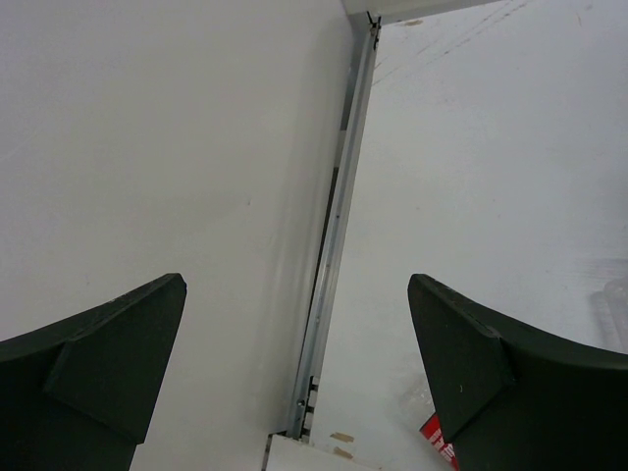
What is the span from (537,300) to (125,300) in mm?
461

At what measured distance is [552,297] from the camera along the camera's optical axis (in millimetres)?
438

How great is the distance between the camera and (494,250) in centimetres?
48.1

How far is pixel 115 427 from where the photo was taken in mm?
93

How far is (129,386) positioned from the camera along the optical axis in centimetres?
10.0

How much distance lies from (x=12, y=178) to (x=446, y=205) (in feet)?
1.535

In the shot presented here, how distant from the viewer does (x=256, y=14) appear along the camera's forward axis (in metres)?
0.463

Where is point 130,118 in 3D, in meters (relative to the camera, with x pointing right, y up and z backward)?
(-0.150, 0.099, -0.307)

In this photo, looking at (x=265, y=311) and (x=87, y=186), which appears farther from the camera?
(x=265, y=311)

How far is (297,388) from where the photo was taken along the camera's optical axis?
0.568 metres

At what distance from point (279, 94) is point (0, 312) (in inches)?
15.86

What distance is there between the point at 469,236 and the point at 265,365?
31.9 cm

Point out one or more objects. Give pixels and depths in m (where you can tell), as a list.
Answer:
- metal rail (330, 275): 0.611 m
- red-labelled bottle (443, 450)
- side wall (147, 147): 0.323 m

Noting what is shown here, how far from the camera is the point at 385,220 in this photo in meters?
0.558

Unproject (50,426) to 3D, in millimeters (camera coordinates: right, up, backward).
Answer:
(-49, -34, -70)

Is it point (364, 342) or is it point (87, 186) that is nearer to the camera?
point (87, 186)

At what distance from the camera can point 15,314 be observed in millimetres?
235
